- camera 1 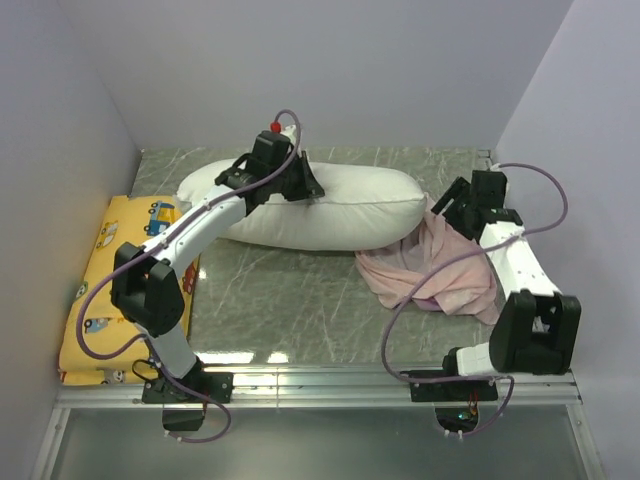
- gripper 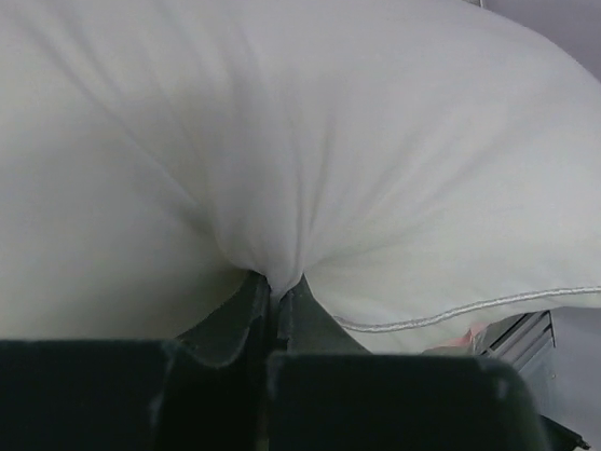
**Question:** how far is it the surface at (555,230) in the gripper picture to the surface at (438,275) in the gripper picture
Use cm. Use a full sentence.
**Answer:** From the surface at (555,230) in the gripper picture to the surface at (438,275) in the gripper picture it is 5.3cm.

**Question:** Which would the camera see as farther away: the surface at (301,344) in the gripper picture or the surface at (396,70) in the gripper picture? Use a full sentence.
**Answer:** Between the surface at (301,344) in the gripper picture and the surface at (396,70) in the gripper picture, the greater distance from the camera belongs to the surface at (396,70) in the gripper picture.

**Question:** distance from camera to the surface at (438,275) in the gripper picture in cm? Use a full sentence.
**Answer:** As far as I can tell, the surface at (438,275) in the gripper picture is 16.6cm from the camera.

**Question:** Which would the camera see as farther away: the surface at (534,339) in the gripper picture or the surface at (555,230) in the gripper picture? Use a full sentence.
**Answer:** Given the surface at (534,339) in the gripper picture and the surface at (555,230) in the gripper picture, the farther one from the lens is the surface at (534,339) in the gripper picture.

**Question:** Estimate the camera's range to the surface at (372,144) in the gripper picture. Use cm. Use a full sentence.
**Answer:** The surface at (372,144) in the gripper picture is at a depth of 16.0cm.

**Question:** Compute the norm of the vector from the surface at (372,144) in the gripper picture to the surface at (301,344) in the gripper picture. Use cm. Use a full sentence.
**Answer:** The distance of the surface at (372,144) in the gripper picture from the surface at (301,344) in the gripper picture is about 10.1cm.

